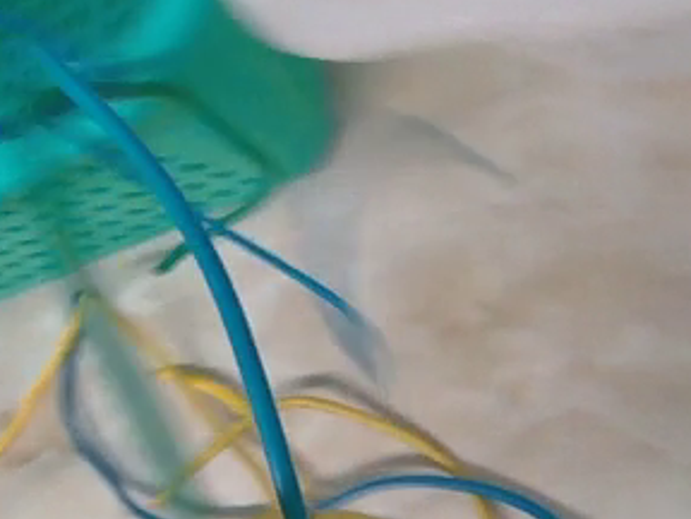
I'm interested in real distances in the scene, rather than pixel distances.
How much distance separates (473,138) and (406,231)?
0.103 ft

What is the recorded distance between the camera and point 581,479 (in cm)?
21.7

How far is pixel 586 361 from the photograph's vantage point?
0.736 ft

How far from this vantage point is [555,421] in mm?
224

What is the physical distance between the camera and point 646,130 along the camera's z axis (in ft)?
0.76

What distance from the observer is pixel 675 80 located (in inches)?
9.12

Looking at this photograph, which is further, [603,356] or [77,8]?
[77,8]

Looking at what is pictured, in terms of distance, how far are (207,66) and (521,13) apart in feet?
0.29

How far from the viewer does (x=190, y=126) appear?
0.21 m

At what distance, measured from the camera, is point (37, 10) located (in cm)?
38.3

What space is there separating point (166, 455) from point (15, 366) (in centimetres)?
8.2

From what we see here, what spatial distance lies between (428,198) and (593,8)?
5.14 inches

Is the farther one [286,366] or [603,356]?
[286,366]

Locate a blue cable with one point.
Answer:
[226, 313]

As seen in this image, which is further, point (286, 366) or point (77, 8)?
point (77, 8)

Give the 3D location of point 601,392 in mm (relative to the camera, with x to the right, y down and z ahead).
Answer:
(58, 30, 221)

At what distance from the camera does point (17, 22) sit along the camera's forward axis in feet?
1.25

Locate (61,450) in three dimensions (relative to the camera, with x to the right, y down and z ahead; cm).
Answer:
(-9.3, 6.2, 30.8)
